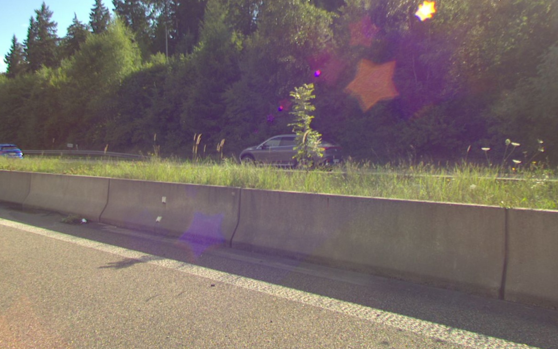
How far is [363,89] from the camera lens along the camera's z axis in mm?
28449

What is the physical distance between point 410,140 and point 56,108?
139ft

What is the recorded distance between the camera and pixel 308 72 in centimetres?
3109

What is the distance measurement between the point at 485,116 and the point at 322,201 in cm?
2171

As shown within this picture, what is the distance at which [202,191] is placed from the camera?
7.39m

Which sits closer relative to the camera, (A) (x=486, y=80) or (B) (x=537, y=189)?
(B) (x=537, y=189)

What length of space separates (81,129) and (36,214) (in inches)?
1732

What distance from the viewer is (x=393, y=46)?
87.5 feet

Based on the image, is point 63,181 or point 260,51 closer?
point 63,181

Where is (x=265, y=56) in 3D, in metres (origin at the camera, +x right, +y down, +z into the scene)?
(-0.97, -8.10, 32.48)

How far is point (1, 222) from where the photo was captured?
882 cm

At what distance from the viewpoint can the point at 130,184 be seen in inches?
334

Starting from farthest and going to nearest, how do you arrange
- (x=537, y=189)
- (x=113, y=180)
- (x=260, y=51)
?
(x=260, y=51), (x=113, y=180), (x=537, y=189)

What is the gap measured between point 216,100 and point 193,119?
2.47m

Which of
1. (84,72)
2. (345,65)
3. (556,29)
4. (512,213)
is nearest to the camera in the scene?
(512,213)

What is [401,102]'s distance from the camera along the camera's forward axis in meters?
29.0

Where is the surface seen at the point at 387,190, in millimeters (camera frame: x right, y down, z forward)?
(1324, 185, 5961)

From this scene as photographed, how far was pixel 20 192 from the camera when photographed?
1128 centimetres

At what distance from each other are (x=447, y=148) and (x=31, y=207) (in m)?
22.6

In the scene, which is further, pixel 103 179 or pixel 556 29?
pixel 556 29

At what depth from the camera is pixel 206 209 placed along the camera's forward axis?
7.25 metres

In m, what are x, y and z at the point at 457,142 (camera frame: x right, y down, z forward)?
(9.57, -1.75, 26.14)

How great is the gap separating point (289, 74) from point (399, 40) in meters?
7.72
